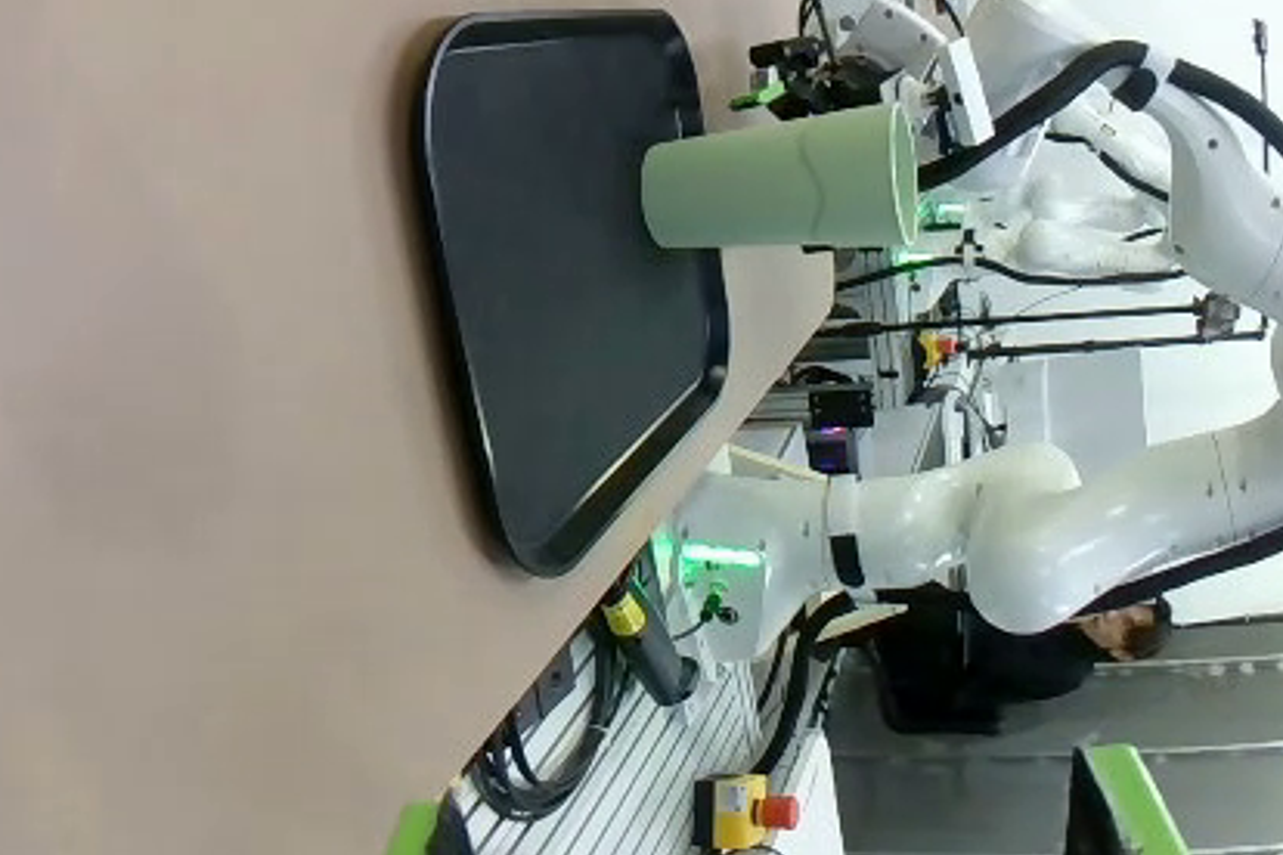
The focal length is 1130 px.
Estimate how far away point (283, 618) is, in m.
0.348
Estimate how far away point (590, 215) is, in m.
0.602
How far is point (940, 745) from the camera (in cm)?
395.5
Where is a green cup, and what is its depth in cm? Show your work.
Location: (813, 181)
Edge pixels: (779, 125), (779, 243)
Apparent size = 243 - 125 = 118 px
Real size ≈ 6.9 cm
Distance = focal length * real size / apparent size = 1130 * 6.9 / 118 = 66.1 cm
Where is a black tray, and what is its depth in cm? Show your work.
Location: (587, 333)
Edge pixels: (542, 16), (610, 523)
Apparent size = sqrt((610 - 542)^2 + (523 - 16)^2) = 512 px
Real size ≈ 26.4 cm
Distance = focal length * real size / apparent size = 1130 * 26.4 / 512 = 58.3 cm
